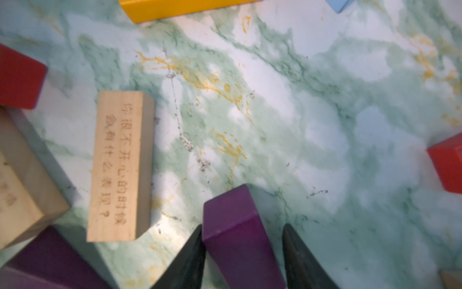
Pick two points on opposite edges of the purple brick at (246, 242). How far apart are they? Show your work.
Real span ≈ 2.8 cm
Edge pixels: (211, 256), (266, 235)
Span in the image = √((266 − 211)² + (256 − 235)²) = 59 px
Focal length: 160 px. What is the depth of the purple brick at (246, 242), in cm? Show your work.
Depth = focal length × real span / span in the image = 160 × 2.8 / 59 = 7.6 cm
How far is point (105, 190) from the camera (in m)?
0.084
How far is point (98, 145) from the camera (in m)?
0.086
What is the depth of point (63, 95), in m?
0.101
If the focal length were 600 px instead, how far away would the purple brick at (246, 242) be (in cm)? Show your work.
Depth = focal length × real span / span in the image = 600 × 2.8 / 59 = 28.5 cm
